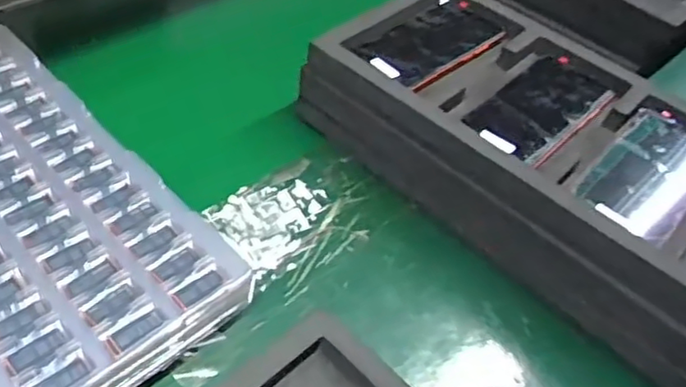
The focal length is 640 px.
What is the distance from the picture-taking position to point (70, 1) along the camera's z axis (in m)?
1.91

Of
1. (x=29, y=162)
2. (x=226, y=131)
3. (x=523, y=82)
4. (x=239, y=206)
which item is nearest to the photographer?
(x=29, y=162)

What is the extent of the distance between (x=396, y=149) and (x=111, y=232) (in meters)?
0.27

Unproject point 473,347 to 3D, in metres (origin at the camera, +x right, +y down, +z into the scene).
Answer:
(0.101, 0.123, 0.524)

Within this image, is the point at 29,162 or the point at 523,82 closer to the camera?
the point at 29,162

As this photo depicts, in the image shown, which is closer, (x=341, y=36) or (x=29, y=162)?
(x=29, y=162)

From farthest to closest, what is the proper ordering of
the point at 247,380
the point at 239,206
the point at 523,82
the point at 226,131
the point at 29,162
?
the point at 226,131, the point at 523,82, the point at 239,206, the point at 29,162, the point at 247,380

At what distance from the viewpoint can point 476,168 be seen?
54.9cm

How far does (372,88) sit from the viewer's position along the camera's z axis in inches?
22.84

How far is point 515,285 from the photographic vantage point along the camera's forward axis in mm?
562

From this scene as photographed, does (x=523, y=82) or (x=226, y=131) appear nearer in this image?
(x=523, y=82)

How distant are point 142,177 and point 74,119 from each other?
9.7cm

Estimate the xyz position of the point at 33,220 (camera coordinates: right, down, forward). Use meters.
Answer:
(-0.239, 0.021, 0.465)

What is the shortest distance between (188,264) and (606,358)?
13.33 inches

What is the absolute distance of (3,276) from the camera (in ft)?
1.39

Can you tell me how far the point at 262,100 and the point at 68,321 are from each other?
92.3 centimetres

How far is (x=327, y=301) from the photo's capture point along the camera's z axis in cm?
51.9

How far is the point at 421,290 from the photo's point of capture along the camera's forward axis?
1.827 ft

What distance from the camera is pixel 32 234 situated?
45.7 centimetres

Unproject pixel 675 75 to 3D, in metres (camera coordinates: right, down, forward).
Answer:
(0.430, -0.155, 0.906)

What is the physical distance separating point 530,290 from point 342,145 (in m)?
0.22

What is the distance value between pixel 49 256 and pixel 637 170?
48.2cm

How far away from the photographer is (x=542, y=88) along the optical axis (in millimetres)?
623
